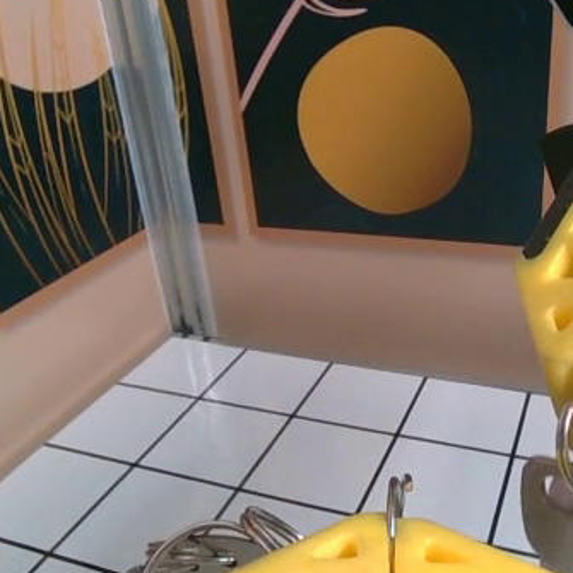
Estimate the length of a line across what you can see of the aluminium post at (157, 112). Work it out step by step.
True size ≈ 5.5 cm
Opposite edges: (124, 120), (176, 109)
Size in pixels = √((176 − 124)² + (120 − 109)²) = 53 px
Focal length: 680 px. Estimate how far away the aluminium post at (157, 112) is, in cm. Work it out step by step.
Depth = focal length × true size / size in pixels = 680 × 5.5 / 53 = 70.6 cm
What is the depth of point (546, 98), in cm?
59.8
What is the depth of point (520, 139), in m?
0.622
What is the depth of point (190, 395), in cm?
65.7
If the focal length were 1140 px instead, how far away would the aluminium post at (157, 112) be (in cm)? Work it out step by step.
Depth = focal length × true size / size in pixels = 1140 × 5.5 / 53 = 118.3 cm
